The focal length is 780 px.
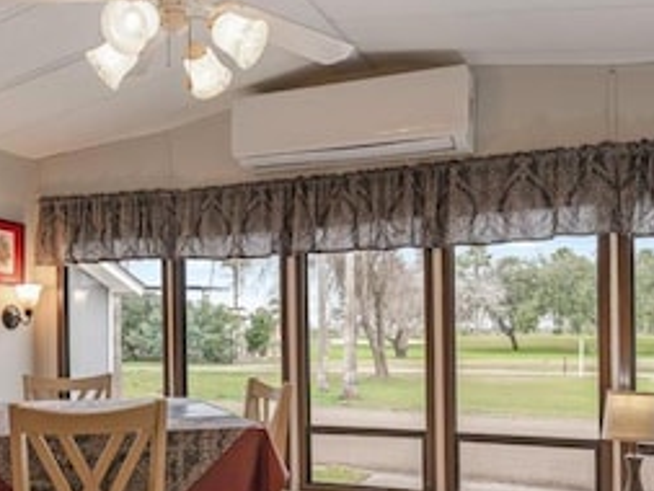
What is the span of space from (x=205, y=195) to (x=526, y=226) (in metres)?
1.61

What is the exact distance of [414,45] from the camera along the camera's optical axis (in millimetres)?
3537

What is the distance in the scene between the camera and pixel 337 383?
4.06 meters

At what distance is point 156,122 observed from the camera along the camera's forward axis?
13.9 feet

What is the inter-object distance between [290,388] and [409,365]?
0.92 meters

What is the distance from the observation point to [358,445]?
3968mm

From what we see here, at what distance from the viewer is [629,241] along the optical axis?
11.8 ft

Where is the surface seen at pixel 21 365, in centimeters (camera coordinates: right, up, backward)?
(-177, -70, -426)

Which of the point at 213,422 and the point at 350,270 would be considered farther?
the point at 350,270

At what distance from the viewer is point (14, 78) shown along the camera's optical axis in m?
3.37

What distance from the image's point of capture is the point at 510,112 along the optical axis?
3728 millimetres

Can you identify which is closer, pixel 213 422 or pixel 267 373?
pixel 213 422

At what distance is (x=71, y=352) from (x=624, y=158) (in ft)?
10.0

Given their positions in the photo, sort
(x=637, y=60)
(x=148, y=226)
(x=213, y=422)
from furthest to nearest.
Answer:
(x=148, y=226), (x=637, y=60), (x=213, y=422)

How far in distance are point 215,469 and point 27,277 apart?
224 cm

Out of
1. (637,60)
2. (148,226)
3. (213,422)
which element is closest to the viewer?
(213,422)

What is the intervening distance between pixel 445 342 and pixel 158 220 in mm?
1639

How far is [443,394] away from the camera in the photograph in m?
3.80

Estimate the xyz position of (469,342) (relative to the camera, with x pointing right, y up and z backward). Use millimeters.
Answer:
(659, -479, -3822)

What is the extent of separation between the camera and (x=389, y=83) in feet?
11.9

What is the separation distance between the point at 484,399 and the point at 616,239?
92 cm

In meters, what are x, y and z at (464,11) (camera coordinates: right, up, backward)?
(0.49, 0.86, -3.12)

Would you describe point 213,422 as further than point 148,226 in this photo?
No
